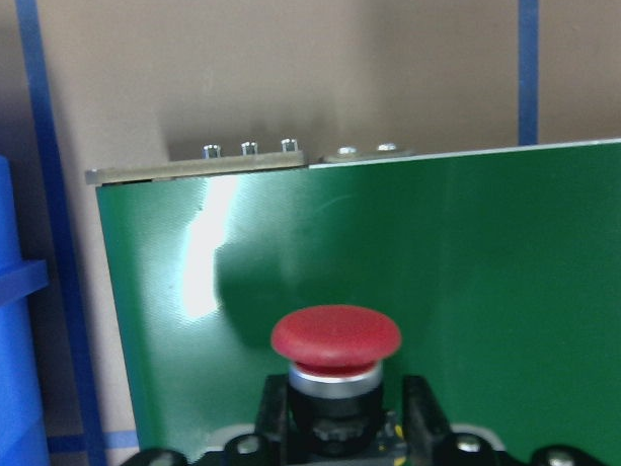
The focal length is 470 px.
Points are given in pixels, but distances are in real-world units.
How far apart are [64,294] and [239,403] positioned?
0.122 m

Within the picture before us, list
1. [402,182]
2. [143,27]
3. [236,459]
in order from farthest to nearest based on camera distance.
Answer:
[143,27] > [402,182] > [236,459]

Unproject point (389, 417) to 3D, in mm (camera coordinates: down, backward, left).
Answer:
(60, -151, -26)

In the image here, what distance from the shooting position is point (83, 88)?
0.748 ft

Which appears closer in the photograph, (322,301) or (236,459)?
(236,459)

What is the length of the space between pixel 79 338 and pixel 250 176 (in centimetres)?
14.9

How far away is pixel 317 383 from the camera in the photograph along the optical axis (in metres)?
0.139

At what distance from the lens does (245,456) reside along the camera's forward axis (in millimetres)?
108

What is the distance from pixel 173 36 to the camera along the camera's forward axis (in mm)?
224

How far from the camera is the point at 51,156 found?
233 mm

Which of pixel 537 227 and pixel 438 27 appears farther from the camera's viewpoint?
pixel 438 27

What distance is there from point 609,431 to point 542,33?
0.181m

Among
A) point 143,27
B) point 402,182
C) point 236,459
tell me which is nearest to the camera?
point 236,459

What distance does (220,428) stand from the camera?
184 mm

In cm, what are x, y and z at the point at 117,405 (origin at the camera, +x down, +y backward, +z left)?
(9.3, -25.4, 10.4)

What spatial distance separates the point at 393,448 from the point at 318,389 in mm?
29

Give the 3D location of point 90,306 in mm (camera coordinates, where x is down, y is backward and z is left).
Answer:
(38, -245, 114)

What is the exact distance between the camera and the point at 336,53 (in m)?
0.226

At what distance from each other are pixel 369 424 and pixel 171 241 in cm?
9.3

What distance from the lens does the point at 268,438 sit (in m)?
0.117

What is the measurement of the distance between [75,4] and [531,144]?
0.760 feet

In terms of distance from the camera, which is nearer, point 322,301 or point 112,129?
point 322,301

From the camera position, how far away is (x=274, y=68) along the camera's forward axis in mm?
227
